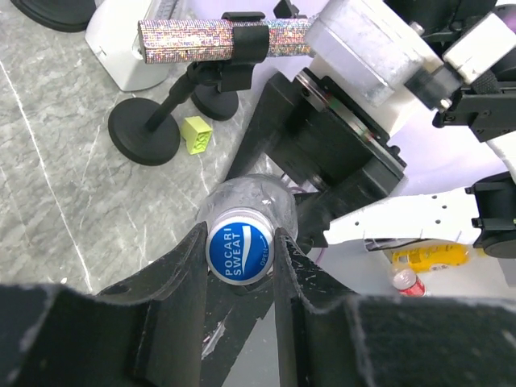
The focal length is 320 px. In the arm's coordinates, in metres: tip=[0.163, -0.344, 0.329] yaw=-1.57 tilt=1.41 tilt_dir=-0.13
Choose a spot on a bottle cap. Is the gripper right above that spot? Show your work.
Bottle cap: pixel (239, 243)
Where the gripper would land: (244, 232)
Gap right in the picture ~ -0.019 m
Gap up in the picture ~ -0.015 m
Picture right, in the arm's axes = (cos(yaw), sin(yaw)) = (cos(-1.57), sin(-1.57)) = (0.001, -1.000)
Picture up, in the arm's axes = (-sin(yaw), cos(yaw)) = (1.000, 0.001)
Move = gap right * picture right + gap up * picture up = -0.019 * (0.001, -1.000) + (-0.015) * (1.000, 0.001) = (-0.015, 0.019) m
New position = tip + move = (0.163, -0.344) + (-0.015, 0.019) = (0.148, -0.325) m
Distance to move = sqrt((-0.015)**2 + 0.019**2) = 0.024 m
Lined up (within 0.02 m)? 0.024 >= 0.02, so no
